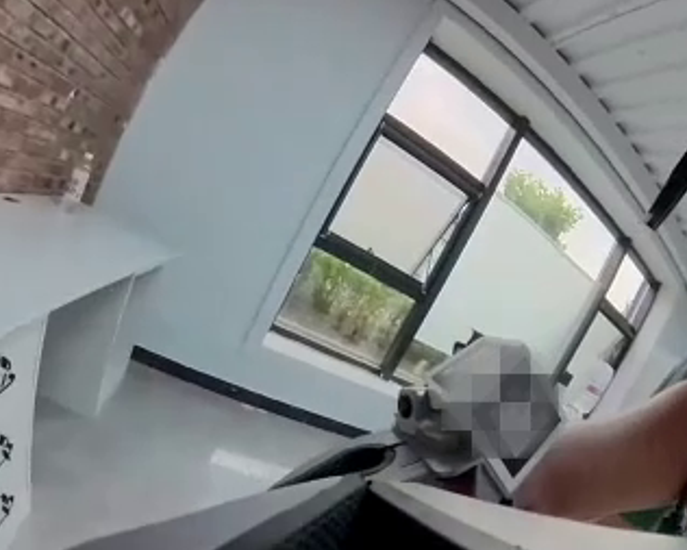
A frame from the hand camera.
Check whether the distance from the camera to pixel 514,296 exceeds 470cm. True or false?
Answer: False.
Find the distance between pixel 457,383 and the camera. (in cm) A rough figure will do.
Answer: 19cm.
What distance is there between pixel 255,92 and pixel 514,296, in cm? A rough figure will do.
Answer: 248cm.
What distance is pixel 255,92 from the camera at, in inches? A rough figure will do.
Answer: 66in.
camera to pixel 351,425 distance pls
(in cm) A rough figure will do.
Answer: 213cm.
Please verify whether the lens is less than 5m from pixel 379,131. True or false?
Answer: True.
